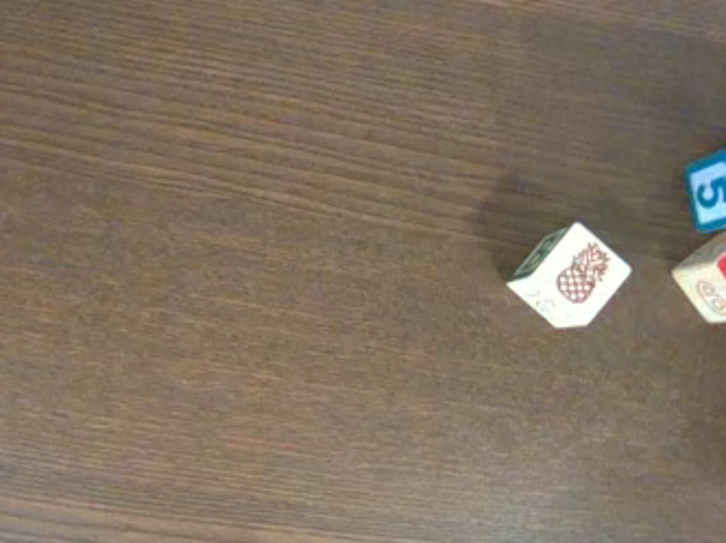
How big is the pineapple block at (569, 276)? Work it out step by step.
Actual size: about 3.7 cm
Edge pixels: (538, 313), (601, 240)
Apparent size = sqrt((601 - 538)^2 + (313 - 240)^2) = 96 px
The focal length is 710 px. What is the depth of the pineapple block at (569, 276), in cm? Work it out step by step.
Distance = focal length * actual size / apparent size = 710 * 3.7 / 96 = 27.4 cm
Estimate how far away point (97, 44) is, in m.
0.308
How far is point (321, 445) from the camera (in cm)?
31.2
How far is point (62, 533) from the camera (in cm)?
31.0
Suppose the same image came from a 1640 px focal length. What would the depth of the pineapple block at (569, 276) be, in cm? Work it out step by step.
Distance = focal length * actual size / apparent size = 1640 * 3.7 / 96 = 63.2 cm
